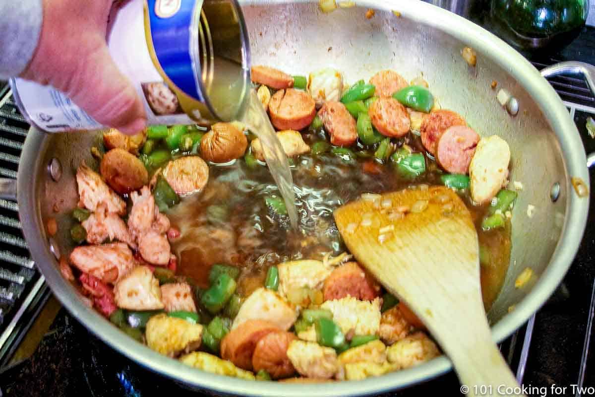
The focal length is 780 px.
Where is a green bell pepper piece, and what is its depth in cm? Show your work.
Location: (415, 98)
Opposite edges: (393, 93), (433, 103)
Apparent size = sqrt((433 - 393)^2 + (103 - 93)^2) = 41 px
True size: about 2.8 cm
Depth = focal length * true size / apparent size = 780 * 2.8 / 41 = 53.3 cm
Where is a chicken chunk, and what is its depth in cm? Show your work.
Location: (149, 228)
Opposite edges: (140, 189), (159, 264)
Apparent size = sqrt((159 - 140)^2 + (264 - 189)^2) = 77 px
True size: about 4.7 cm
Depth = focal length * true size / apparent size = 780 * 4.7 / 77 = 47.6 cm
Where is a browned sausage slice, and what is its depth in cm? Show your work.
Location: (350, 284)
Opposite edges: (324, 282), (380, 286)
Apparent size = sqrt((380 - 324)^2 + (286 - 282)^2) = 56 px
True size: about 3.1 cm
Depth = focal length * true size / apparent size = 780 * 3.1 / 56 = 43.2 cm
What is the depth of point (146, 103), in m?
0.38
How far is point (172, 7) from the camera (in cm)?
36.4
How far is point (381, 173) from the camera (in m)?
0.51
